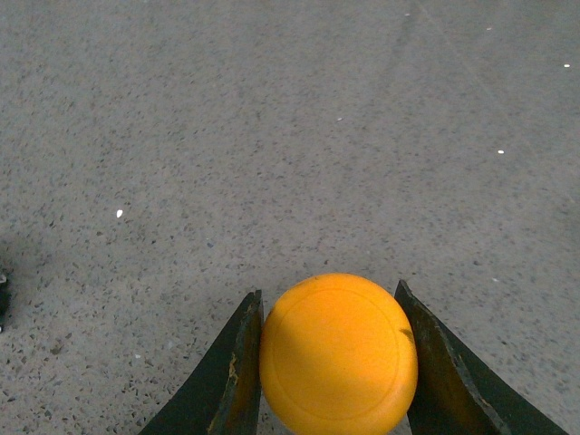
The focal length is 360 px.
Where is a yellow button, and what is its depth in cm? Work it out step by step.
Location: (339, 353)
Opposite edges: (260, 354), (415, 354)
Size in the image = 415 - 260 = 155 px
Physical size ≈ 3.4 cm
Distance from the camera = focal length × physical size / size in the image = 360 × 3.4 / 155 = 7.9 cm
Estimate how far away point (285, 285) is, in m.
0.202
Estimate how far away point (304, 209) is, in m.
0.235
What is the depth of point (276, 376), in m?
0.079
